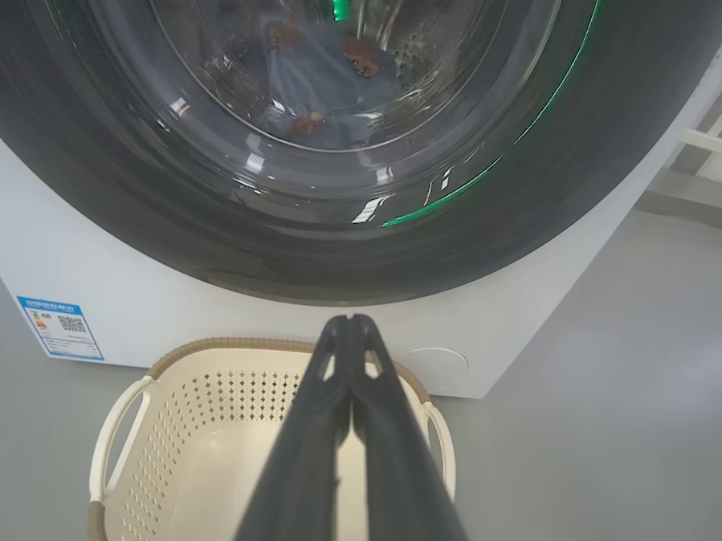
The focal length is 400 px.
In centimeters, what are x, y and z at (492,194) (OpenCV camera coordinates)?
(10.1, -5.8, 29.8)

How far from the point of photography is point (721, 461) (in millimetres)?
567

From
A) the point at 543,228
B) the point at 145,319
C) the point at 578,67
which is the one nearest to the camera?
the point at 578,67

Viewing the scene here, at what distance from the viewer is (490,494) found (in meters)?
0.47

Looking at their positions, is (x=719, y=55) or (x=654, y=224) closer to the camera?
(x=719, y=55)

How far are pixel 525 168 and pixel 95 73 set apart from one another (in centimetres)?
30.3

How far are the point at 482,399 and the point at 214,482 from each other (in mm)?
360

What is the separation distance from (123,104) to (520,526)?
0.57 m

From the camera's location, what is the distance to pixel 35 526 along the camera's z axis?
0.38 meters

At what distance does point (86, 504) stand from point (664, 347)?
918 mm

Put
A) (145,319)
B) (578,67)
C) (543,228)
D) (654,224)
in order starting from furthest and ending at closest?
(654,224), (145,319), (543,228), (578,67)

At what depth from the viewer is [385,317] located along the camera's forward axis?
1.394ft

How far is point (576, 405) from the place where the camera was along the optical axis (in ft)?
1.94

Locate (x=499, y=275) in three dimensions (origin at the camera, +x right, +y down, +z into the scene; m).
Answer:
(0.137, 0.005, 0.389)

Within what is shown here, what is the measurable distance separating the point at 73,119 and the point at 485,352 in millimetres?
457

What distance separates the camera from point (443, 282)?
33.8cm

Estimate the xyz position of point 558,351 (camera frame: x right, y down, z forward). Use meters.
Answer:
(0.334, 0.138, 0.663)

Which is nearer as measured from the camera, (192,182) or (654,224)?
(192,182)

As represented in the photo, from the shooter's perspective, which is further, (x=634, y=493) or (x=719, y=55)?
(x=634, y=493)

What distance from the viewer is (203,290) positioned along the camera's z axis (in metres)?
0.40

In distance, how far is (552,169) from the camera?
280 mm

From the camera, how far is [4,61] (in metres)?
0.22

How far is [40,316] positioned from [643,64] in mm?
581
